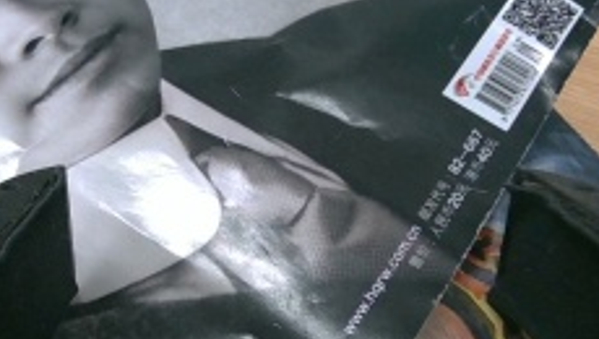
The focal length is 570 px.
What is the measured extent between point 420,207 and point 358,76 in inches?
1.24

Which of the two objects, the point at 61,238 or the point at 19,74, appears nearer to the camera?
the point at 61,238

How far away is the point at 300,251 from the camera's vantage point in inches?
3.98

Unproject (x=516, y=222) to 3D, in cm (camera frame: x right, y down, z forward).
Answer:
(3.2, 0.8, 8.8)

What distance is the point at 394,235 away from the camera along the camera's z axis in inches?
4.03

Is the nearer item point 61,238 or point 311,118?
point 61,238

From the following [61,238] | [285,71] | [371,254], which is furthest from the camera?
[285,71]

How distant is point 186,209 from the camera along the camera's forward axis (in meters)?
0.089

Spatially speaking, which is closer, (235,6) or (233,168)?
(233,168)

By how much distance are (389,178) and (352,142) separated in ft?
0.034

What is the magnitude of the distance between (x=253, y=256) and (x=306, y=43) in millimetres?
55

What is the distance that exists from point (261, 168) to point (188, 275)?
3.2 centimetres

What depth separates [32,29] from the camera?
5.26 inches

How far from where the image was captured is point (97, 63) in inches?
4.99

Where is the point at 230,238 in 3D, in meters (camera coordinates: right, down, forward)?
(-0.011, 0.011, 0.088)

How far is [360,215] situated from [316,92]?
29 millimetres

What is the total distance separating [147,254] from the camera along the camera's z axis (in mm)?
85

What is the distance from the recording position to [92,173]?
9.5 cm

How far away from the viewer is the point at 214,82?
12.2cm

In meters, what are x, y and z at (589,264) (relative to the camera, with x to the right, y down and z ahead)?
(0.037, 0.012, 0.076)

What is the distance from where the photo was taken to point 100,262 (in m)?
0.085

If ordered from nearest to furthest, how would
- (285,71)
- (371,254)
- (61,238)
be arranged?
1. (61,238)
2. (371,254)
3. (285,71)

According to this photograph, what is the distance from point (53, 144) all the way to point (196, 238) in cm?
4.0
